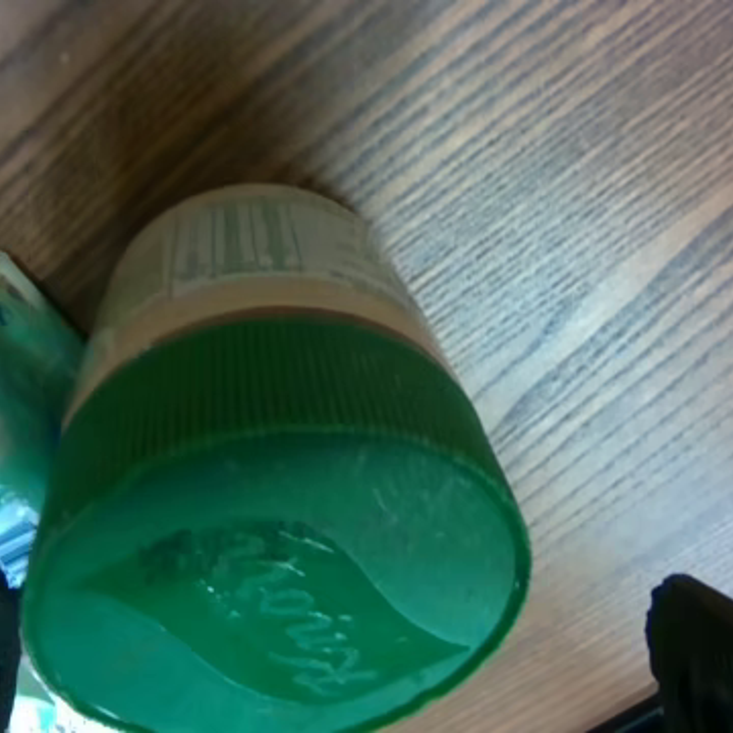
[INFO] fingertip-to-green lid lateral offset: Left: 0.008 metres.
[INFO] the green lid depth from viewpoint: 0.081 metres.
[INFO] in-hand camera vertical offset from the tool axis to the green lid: Up: 0.014 metres.
